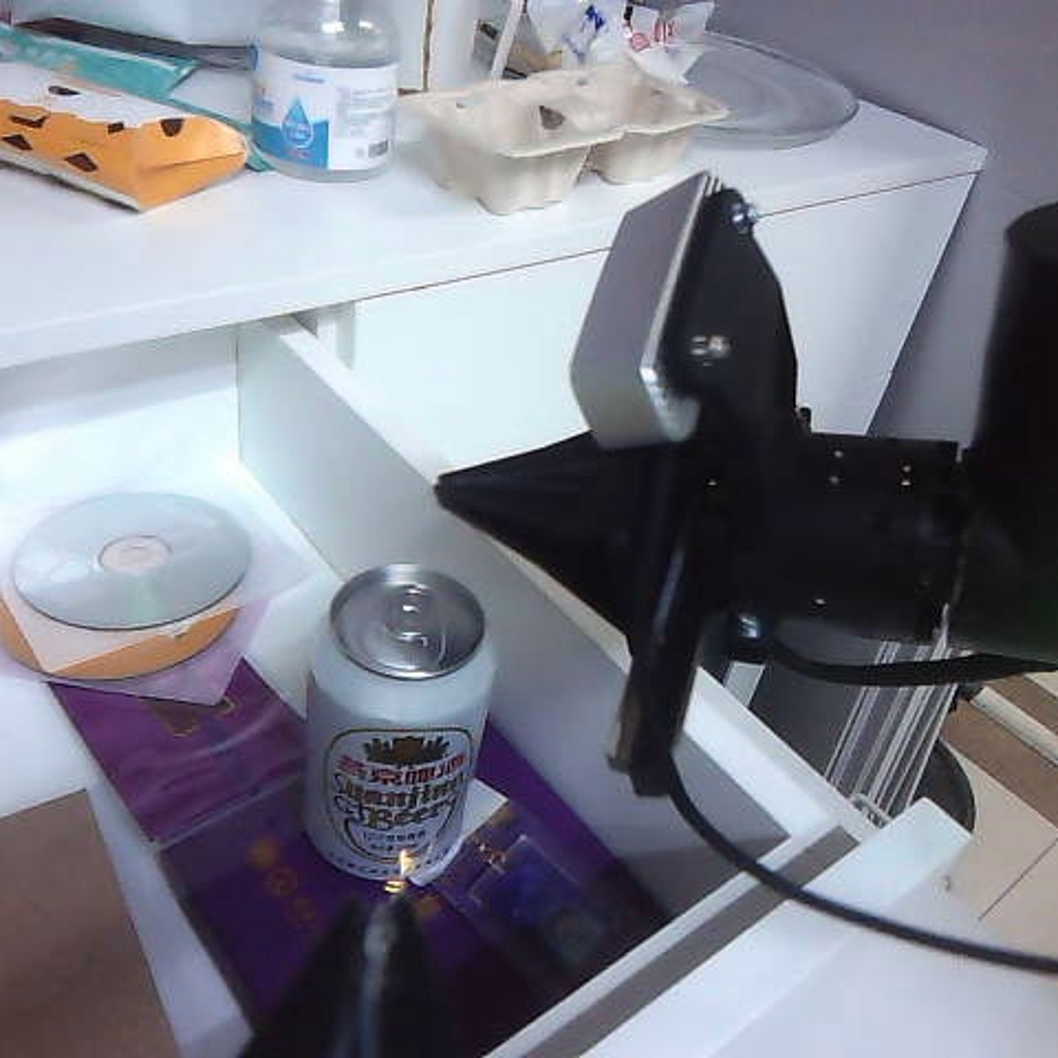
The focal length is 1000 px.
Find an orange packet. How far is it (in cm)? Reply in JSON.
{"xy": [82, 133], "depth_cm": 50.6}
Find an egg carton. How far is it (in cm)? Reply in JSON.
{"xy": [558, 124], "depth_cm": 61.5}
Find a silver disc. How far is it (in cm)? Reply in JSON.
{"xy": [133, 558], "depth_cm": 54.0}
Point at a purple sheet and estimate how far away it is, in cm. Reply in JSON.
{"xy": [181, 761], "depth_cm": 43.5}
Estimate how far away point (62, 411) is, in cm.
54.0
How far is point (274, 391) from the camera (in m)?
0.557
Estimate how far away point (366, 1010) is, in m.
0.084
